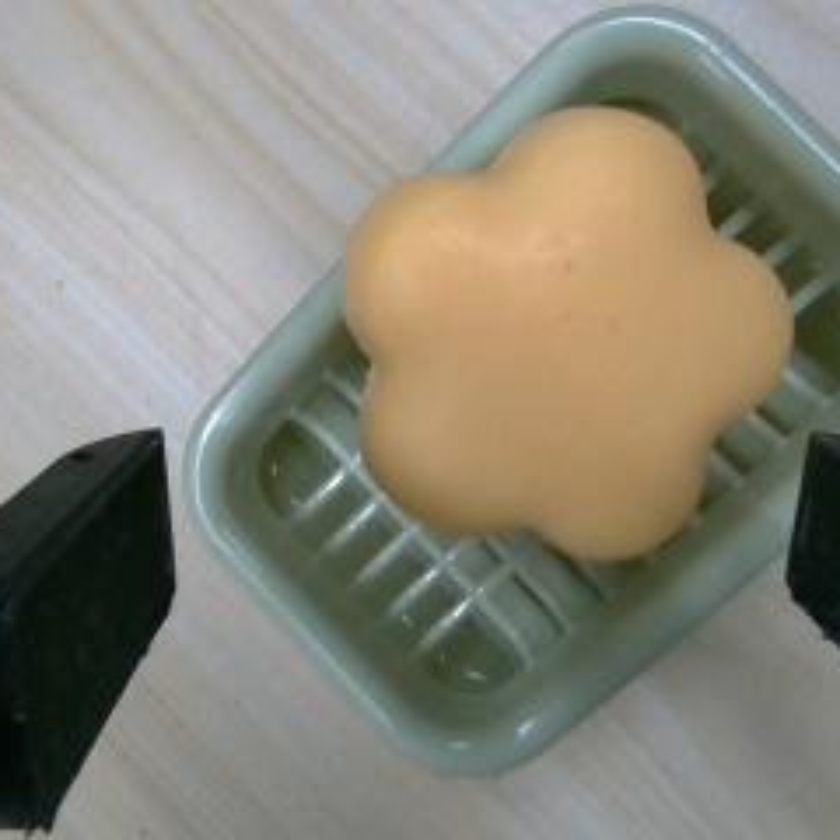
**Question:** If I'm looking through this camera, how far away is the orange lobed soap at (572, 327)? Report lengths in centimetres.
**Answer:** roughly 10.4 centimetres

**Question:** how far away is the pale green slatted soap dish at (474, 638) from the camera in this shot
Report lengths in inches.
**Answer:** roughly 6.0 inches

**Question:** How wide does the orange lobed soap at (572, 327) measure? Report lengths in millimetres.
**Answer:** roughly 63 millimetres

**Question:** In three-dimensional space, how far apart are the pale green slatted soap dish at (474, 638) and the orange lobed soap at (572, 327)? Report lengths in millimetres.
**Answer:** roughly 76 millimetres

